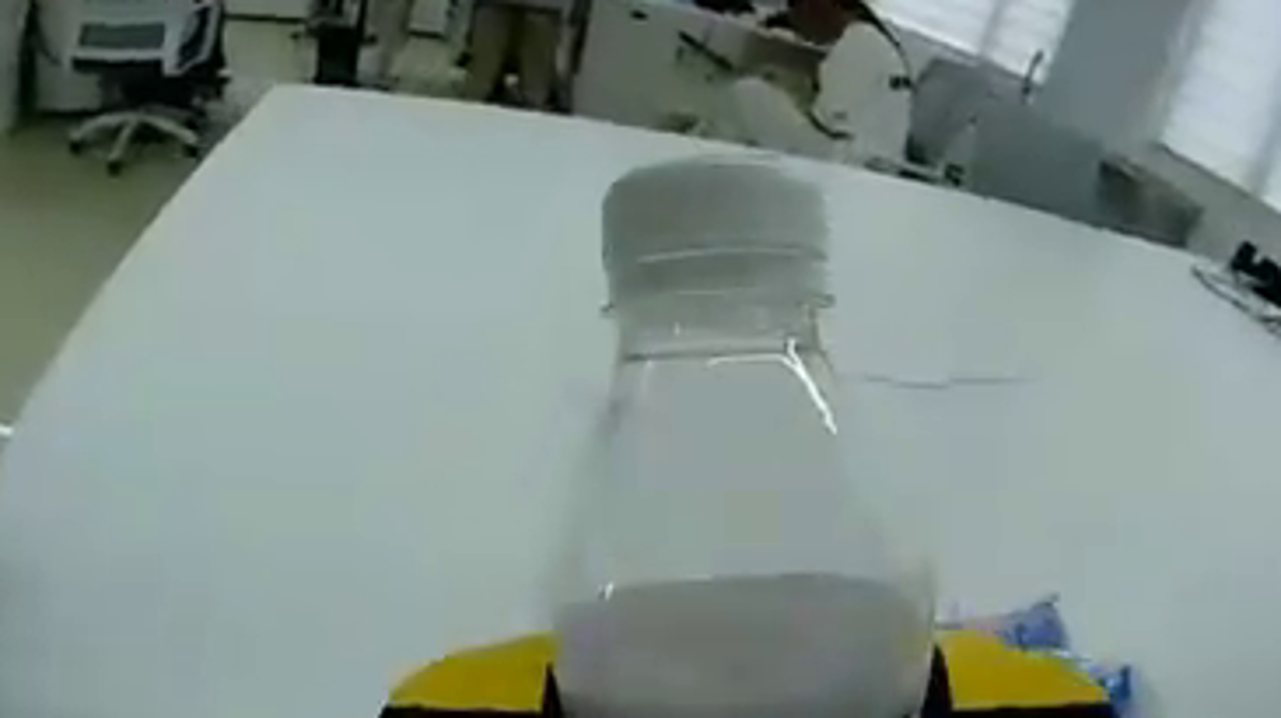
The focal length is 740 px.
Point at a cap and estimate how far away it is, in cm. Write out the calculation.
Location: (691, 225)
Edge pixels: (602, 231), (823, 223)
Apparent size = sqrt((823 - 602)^2 + (231 - 223)^2) = 221 px
Real size: about 2.9 cm
Distance from the camera = focal length * real size / apparent size = 740 * 2.9 / 221 = 9.7 cm
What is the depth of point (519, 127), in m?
0.902
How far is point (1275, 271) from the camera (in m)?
1.514
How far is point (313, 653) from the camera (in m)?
0.243
